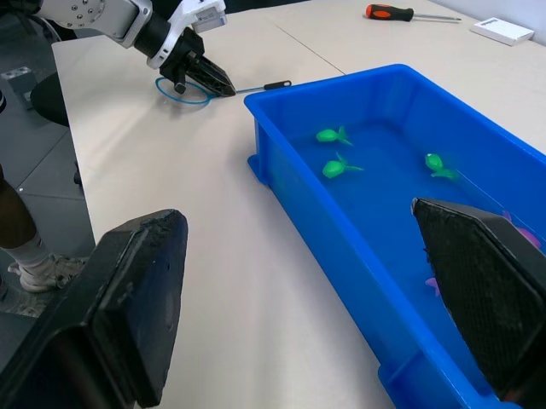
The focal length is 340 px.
- front-most of the point at (151, 58), the point at (503, 334): point at (503, 334)
- the point at (356, 331) range from camera (cm): 25
- the point at (418, 164) depth (from camera) (cm): 36
- deeper object, the point at (371, 381) vs the point at (264, 279): point at (264, 279)
- camera range to the point at (304, 393) (cm): 22
